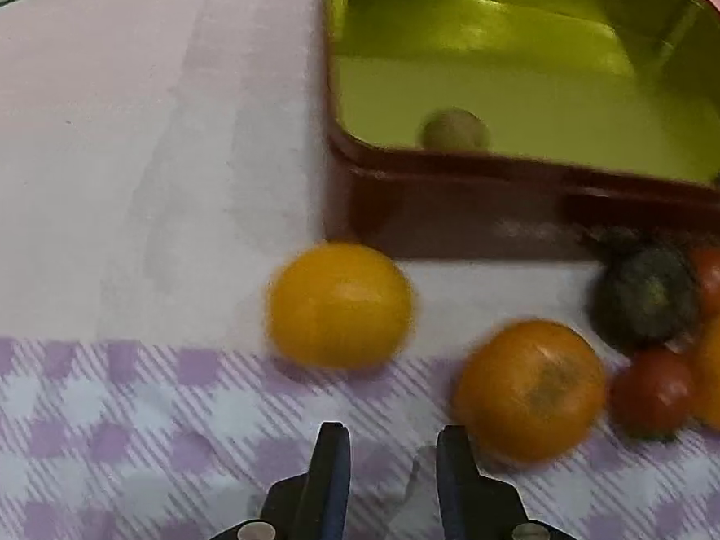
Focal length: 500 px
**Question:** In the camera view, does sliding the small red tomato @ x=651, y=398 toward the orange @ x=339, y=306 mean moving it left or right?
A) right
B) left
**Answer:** B) left

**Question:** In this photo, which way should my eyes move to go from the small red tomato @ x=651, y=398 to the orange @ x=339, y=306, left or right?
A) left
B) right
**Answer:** A) left

